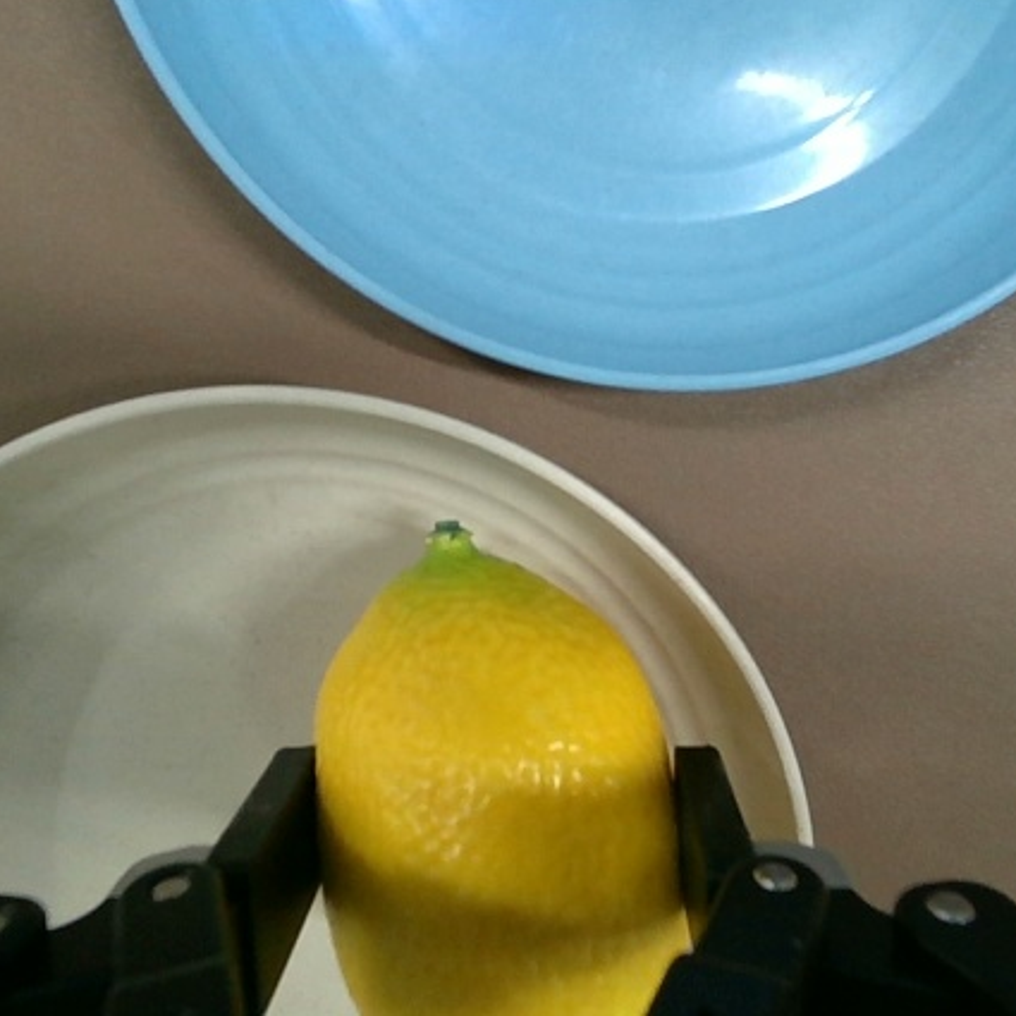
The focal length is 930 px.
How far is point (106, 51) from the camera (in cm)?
16.9
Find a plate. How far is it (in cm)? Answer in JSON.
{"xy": [701, 130], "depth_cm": 16.6}
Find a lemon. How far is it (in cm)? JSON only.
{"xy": [493, 759], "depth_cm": 12.7}
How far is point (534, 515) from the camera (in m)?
0.16
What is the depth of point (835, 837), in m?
0.20
